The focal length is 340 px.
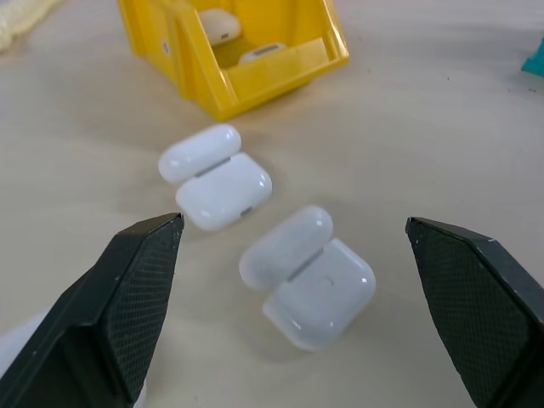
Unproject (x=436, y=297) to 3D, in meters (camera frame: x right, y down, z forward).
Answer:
(0.042, 0.024, 0.084)

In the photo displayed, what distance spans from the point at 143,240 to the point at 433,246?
0.240 feet

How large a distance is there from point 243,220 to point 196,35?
5.02 inches

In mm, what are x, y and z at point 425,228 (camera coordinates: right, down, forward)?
(44, 7, 94)

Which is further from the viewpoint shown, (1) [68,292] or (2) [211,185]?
(2) [211,185]

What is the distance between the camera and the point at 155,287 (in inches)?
3.03

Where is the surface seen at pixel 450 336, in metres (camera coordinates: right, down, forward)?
(0.042, 0.031, 0.077)

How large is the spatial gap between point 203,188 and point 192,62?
0.101m

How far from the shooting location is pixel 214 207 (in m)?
0.175

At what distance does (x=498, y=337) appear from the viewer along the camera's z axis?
6.3cm

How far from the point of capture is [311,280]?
0.151 metres

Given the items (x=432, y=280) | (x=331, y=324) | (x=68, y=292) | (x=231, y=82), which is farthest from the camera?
(x=231, y=82)

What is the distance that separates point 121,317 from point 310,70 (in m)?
0.226

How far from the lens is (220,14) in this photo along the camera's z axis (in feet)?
0.963

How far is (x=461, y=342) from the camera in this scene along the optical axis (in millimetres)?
73

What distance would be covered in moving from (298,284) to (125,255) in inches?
3.83

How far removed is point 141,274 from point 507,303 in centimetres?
7.2

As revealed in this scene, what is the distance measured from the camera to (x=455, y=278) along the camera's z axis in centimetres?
7.6

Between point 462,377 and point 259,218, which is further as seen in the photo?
point 259,218

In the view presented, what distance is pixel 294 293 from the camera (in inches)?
5.88

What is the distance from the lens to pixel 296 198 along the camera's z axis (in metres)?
0.188

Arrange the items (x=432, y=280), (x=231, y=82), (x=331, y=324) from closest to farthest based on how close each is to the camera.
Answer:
1. (x=432, y=280)
2. (x=331, y=324)
3. (x=231, y=82)

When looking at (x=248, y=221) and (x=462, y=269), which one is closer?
(x=462, y=269)
